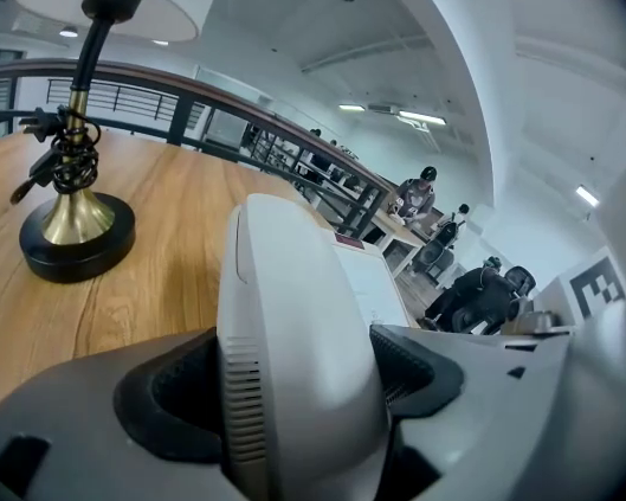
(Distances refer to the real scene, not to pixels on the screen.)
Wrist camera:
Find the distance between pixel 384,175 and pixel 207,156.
5.48 metres
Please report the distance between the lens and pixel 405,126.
4.35 metres
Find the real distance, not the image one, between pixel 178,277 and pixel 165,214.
0.12 metres
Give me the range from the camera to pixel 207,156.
0.49 metres
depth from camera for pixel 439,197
3.90 metres
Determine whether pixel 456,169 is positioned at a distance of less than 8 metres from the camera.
Yes
